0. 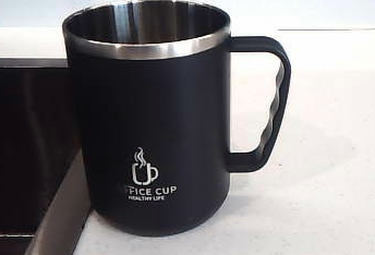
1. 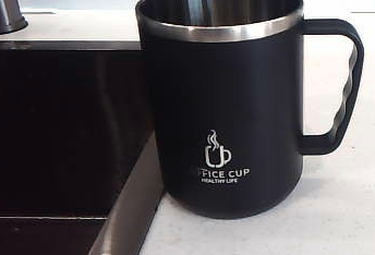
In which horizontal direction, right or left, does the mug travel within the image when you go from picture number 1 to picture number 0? Left
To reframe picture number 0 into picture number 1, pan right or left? Left
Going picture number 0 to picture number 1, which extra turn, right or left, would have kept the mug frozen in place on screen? Right
